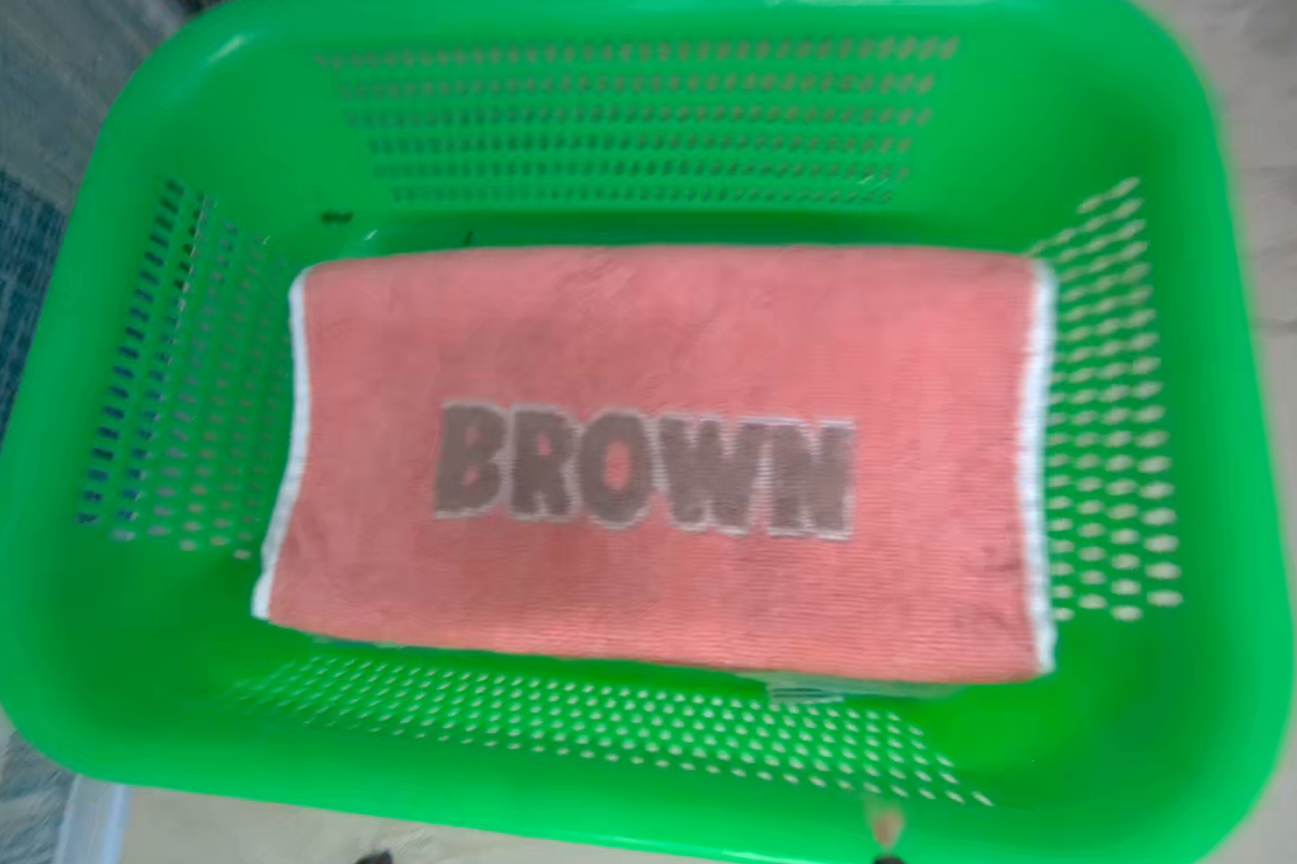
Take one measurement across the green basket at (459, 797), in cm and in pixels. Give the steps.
True size ~ 37.2 cm
Opposite edges: (6, 439), (1269, 439)
Size in pixels = 1269 - 6 = 1263 px
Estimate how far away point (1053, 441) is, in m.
0.21
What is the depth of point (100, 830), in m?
0.27
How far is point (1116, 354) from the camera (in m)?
0.19
